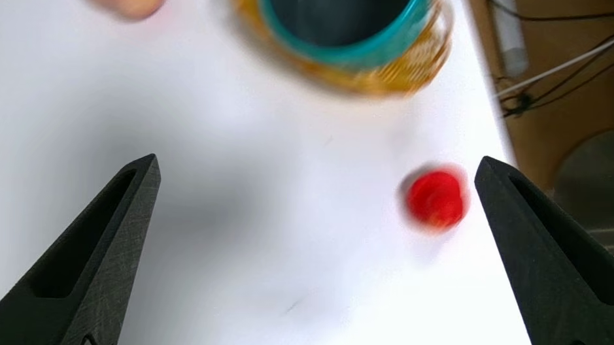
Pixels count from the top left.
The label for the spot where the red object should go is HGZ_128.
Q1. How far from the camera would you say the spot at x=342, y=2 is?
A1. About 33.7 centimetres.

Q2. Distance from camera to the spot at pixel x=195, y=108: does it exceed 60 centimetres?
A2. No

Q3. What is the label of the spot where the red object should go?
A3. HGZ_128

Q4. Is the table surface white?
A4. Yes, it is white.

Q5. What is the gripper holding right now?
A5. Nothing

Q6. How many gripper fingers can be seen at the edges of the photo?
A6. There are two gripper fingers visible.

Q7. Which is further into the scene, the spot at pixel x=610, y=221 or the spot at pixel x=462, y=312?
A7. The spot at pixel x=610, y=221 is farther.

